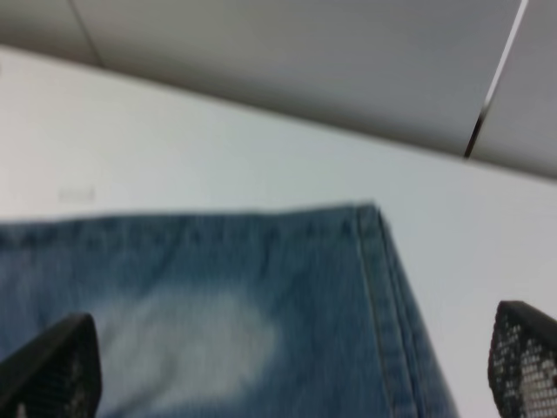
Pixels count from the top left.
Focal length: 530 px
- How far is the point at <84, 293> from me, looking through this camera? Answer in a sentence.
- In camera coordinates, the point at <84, 293> has a depth of 0.395 m.
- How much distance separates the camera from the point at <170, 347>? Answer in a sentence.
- Seen from the camera, the point at <170, 347> lies at a depth of 0.367 m.
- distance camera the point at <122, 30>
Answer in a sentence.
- The point at <122, 30> sits 0.532 m from the camera.
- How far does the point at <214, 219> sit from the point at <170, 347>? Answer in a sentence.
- The real-world distance between the point at <170, 347> and the point at <214, 219> is approximately 0.105 m.
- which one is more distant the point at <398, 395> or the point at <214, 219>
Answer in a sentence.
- Between the point at <398, 395> and the point at <214, 219>, the one lying at greater depth is the point at <214, 219>.
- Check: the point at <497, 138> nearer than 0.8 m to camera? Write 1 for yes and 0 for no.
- 1
